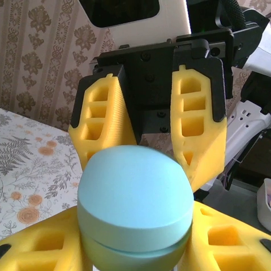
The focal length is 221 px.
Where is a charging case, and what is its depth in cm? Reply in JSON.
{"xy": [136, 198], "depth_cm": 6.5}
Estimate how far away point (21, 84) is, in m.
0.735
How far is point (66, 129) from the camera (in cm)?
79.8
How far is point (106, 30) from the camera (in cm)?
64.4
